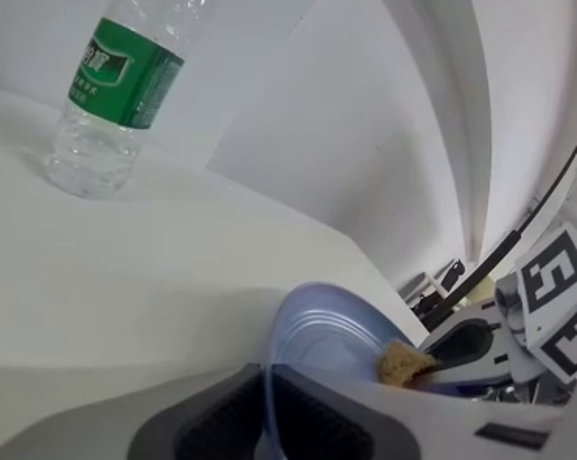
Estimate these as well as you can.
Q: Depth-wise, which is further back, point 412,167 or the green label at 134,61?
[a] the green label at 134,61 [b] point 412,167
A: [b]
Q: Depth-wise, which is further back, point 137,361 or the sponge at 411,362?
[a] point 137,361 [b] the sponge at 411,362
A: [b]
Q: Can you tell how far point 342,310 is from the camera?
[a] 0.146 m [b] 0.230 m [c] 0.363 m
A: [b]
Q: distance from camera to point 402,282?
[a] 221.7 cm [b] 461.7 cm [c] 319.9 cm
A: [a]
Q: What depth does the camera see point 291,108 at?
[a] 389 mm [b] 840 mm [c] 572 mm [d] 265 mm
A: [c]
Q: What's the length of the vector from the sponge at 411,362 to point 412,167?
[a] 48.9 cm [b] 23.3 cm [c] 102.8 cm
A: [c]
